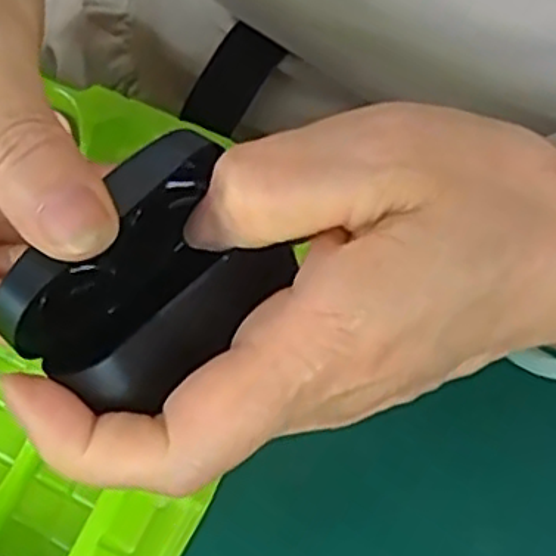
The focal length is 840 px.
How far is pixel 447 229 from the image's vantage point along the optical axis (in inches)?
6.71

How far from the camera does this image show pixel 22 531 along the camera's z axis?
24.0 cm

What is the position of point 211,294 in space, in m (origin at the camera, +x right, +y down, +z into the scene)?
(-0.014, 0.003, 0.178)

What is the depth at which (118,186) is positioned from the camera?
17.6cm

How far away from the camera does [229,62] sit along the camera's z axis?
0.339 metres

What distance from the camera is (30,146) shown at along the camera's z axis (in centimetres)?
16.5

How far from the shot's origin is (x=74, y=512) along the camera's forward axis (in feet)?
0.808

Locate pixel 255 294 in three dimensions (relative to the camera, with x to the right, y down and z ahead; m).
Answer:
(-0.005, 0.004, 0.184)

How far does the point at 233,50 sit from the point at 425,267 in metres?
0.196

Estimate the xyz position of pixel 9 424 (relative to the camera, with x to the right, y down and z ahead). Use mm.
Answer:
(-85, 46, 257)

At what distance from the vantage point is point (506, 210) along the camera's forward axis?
0.175m

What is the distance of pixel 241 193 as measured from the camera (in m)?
0.165

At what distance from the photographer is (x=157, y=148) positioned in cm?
18.2
